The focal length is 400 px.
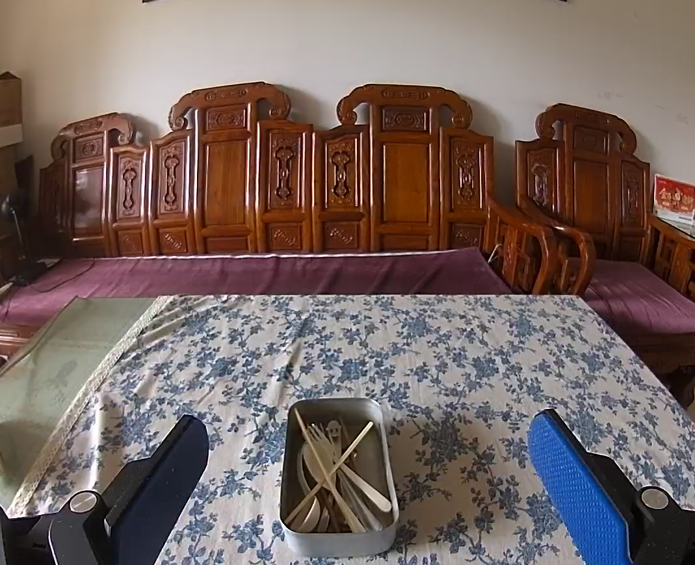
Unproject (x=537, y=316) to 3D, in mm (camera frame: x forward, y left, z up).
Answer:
(825, -425, -74)

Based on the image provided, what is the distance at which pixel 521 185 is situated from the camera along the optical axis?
4.835 ft

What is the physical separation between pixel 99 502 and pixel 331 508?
1.281 feet

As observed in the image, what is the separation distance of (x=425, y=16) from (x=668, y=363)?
1560mm

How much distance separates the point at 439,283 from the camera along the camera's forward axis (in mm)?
1247

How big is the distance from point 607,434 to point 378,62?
4.800ft

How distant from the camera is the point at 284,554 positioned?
1.161ft

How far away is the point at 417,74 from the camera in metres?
1.417

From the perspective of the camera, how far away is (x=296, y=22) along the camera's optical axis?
1.352 meters

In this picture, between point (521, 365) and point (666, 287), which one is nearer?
point (521, 365)

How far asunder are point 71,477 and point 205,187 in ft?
4.260

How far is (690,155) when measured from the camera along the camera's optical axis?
138.6 centimetres

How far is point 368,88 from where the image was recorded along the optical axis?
1410 mm

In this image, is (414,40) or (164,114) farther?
(164,114)

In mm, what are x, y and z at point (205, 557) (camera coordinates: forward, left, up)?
(340, 160, -295)

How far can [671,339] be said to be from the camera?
964mm

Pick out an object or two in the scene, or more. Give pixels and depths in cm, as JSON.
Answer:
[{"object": "blue-floral clothed table", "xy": [500, 355], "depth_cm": 69.2}]
